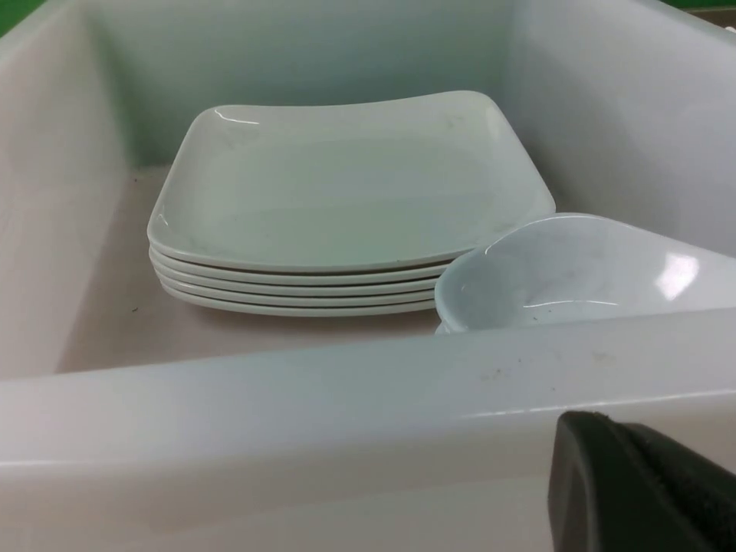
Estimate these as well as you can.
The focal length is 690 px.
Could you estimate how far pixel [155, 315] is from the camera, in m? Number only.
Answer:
0.408
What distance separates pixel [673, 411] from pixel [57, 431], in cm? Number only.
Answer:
11.7
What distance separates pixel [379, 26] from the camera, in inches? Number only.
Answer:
22.0
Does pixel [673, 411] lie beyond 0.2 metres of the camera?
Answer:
no
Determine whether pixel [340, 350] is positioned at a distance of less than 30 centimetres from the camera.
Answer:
yes
